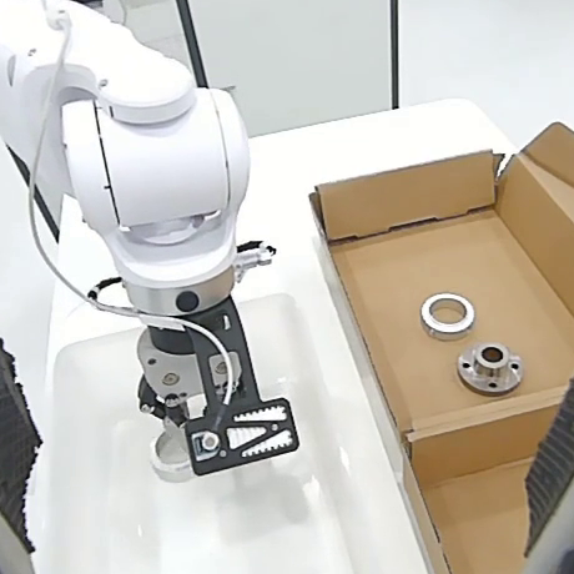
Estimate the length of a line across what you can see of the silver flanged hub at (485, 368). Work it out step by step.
True size ≈ 5.6 cm
Edge pixels: (458, 368), (522, 368)
Apparent size = 522 − 458 = 64 px
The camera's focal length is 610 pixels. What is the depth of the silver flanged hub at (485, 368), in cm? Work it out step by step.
Distance from the camera = focal length × true size / apparent size = 610 × 5.6 / 64 = 53.4 cm
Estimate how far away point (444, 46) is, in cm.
254.2
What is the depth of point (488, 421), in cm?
42.9
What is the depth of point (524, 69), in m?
2.321
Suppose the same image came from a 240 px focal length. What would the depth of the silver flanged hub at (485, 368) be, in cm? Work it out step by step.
Distance from the camera = focal length × true size / apparent size = 240 × 5.6 / 64 = 21.0 cm
